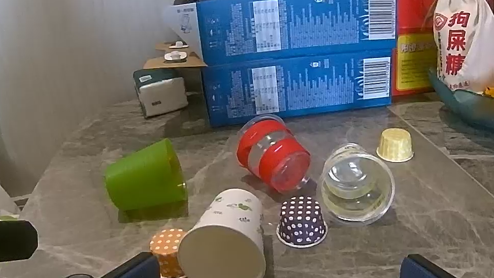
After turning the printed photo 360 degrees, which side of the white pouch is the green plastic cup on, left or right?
left
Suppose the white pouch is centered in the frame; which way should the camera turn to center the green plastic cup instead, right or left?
left
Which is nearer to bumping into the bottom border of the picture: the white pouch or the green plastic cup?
the green plastic cup
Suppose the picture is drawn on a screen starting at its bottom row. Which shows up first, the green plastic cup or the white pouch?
the green plastic cup
